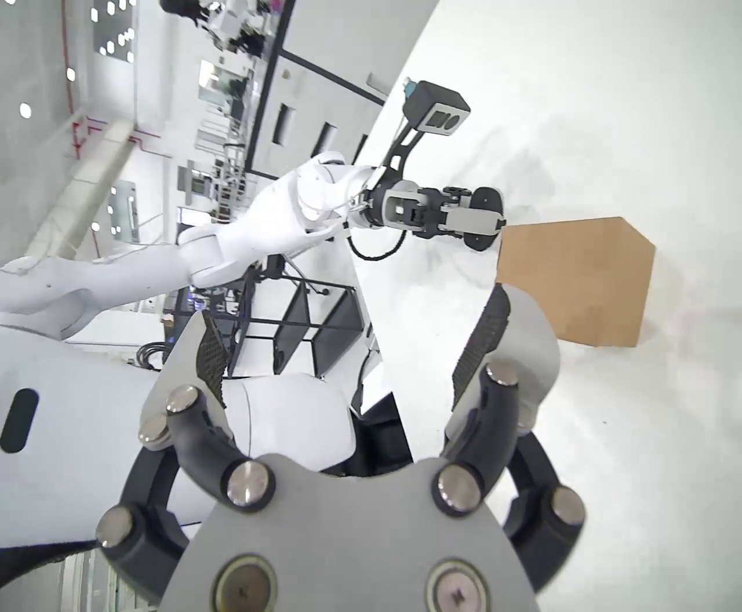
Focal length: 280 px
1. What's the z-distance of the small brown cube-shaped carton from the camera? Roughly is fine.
0.17m
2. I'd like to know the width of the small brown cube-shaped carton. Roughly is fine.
0.11m
